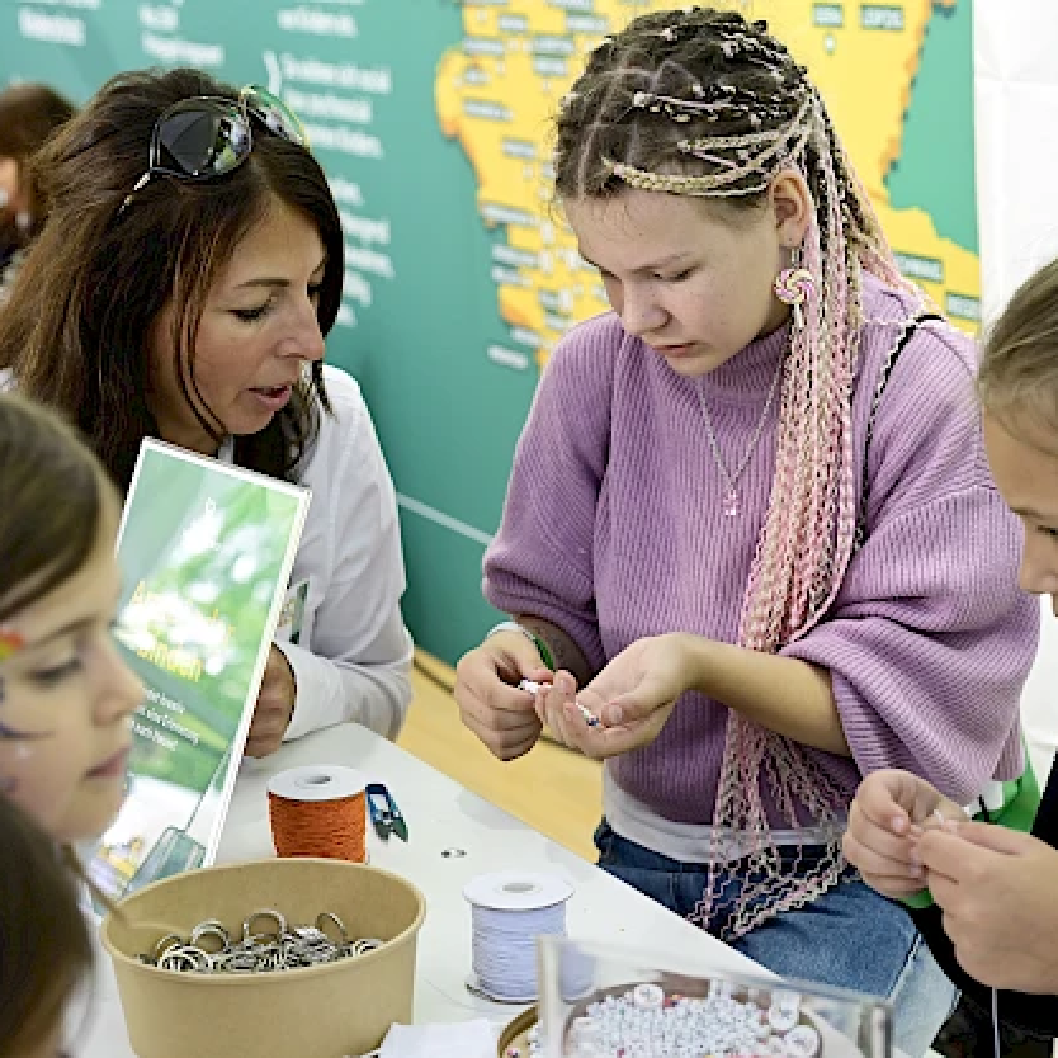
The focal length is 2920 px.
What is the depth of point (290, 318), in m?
2.14
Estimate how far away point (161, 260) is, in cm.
211.7
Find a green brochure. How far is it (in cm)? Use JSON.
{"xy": [194, 648], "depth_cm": 185.0}
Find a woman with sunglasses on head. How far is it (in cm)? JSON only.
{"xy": [219, 353], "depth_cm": 213.7}
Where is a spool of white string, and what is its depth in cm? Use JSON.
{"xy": [513, 929], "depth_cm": 168.5}
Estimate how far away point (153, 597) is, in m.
1.88
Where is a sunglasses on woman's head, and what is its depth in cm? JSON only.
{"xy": [214, 135], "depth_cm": 209.9}
